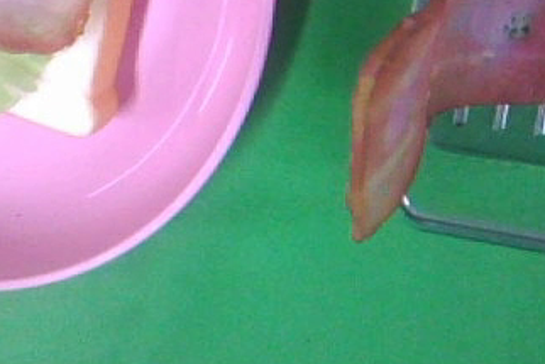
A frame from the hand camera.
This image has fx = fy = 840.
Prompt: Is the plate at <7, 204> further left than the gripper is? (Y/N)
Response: Y

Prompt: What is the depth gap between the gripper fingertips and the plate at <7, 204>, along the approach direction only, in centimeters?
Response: 14.9 cm

